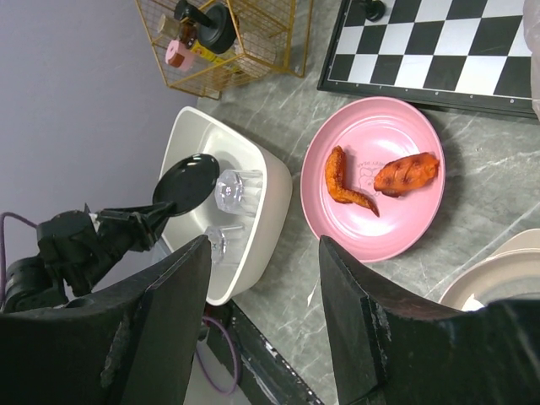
fingertips to the pink plate seen at (377, 130) under 18 centimetres?
(A) No
(B) Yes
Answer: A
fingertips to the food seen at (409, 173) under 60 centimetres?
(A) Yes
(B) No
Answer: A
